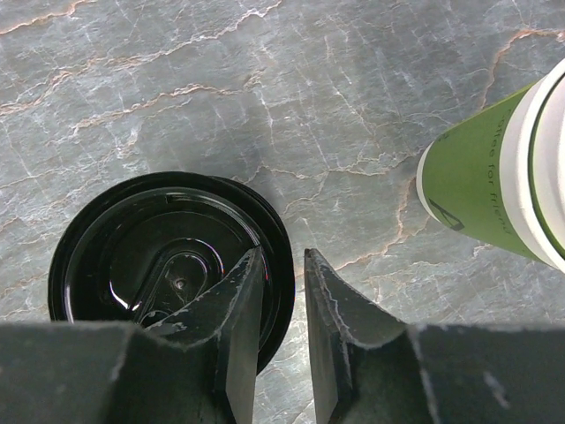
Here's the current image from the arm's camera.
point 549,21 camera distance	23.6 centimeters.
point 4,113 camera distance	21.1 centimeters.
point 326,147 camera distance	22.7 centimeters.
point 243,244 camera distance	15.5 centimeters.
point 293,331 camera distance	22.9 centimeters.
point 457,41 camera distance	23.1 centimeters.
